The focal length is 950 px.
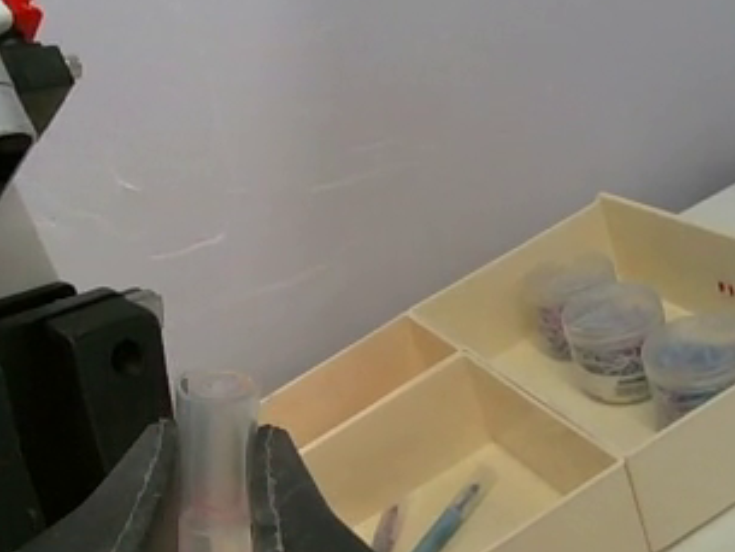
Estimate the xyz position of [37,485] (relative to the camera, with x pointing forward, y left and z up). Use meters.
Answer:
(0.190, 0.069, -0.044)

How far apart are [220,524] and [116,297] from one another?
0.073 m

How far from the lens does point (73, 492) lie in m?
0.194

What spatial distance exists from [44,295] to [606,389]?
45.6 centimetres

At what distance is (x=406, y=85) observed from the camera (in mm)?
711

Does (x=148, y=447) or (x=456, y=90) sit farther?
(x=456, y=90)

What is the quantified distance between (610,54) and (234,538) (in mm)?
685

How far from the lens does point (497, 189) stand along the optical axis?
2.512ft

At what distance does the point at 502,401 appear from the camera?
22.09 inches

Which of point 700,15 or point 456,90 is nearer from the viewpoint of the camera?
point 456,90

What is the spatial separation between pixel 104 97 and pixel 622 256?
1.225 ft

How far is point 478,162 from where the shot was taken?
752 millimetres

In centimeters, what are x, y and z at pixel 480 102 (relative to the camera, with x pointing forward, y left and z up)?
(73.7, -8.3, 12.9)

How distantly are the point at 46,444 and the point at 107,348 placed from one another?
0.086 feet

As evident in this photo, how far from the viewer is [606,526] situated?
46.4 centimetres

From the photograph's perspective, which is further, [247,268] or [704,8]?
[704,8]

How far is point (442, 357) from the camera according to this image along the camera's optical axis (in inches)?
24.37

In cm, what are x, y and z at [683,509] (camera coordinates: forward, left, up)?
(48.5, -15.7, -11.8)

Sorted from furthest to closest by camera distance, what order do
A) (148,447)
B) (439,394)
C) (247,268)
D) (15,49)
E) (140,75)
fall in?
(247,268), (140,75), (439,394), (15,49), (148,447)

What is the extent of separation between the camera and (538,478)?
56.6 centimetres

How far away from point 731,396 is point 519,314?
22.3 centimetres

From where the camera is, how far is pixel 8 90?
160 mm

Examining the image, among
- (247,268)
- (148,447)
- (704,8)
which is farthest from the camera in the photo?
(704,8)
